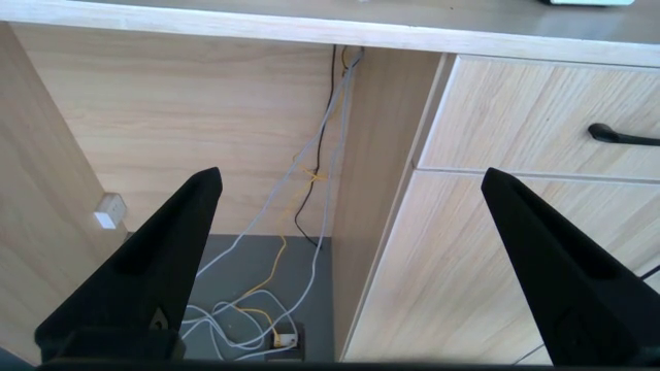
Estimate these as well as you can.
Question: So how far away from us is the point at (227,267) in this picture?
Answer: 116.1cm

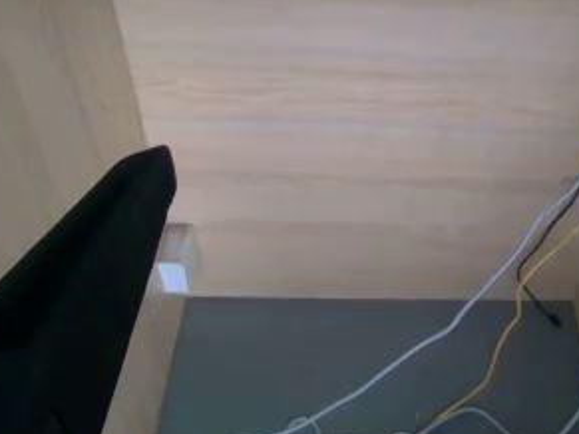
Question: So how far away from us is the point at (536,383) in this picture?
Answer: 110.7cm

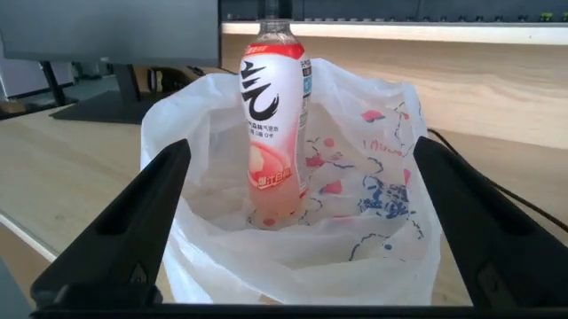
Question: So how far away from us is the point at (475,75) in this picture?
Answer: 46.9cm

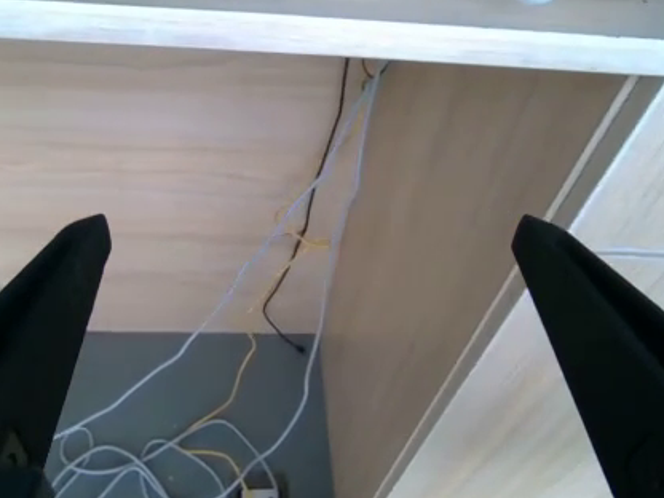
Question: So how far away from us is the point at (449,403) in this picture?
Answer: 54.2cm

